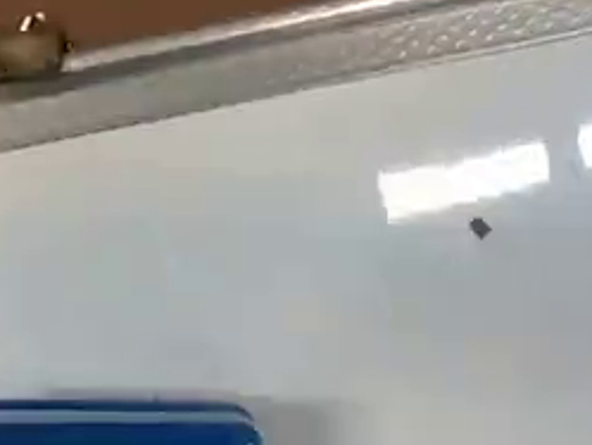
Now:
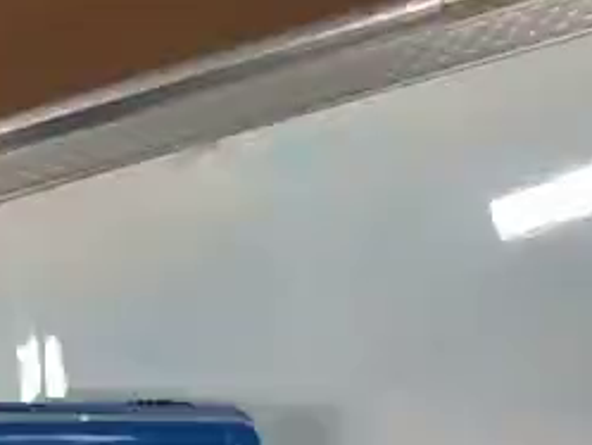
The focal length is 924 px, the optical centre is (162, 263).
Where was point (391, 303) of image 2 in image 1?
out of view
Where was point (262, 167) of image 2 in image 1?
out of view
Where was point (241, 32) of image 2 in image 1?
out of view
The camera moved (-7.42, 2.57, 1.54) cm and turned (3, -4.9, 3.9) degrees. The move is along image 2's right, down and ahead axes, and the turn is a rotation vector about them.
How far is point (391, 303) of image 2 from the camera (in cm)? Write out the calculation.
In image 1: out of view, so can't triangulate
Depth ≈ 16.9 cm
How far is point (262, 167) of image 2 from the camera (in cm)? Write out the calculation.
In image 1: out of view, so can't triangulate
Depth ≈ 17.6 cm
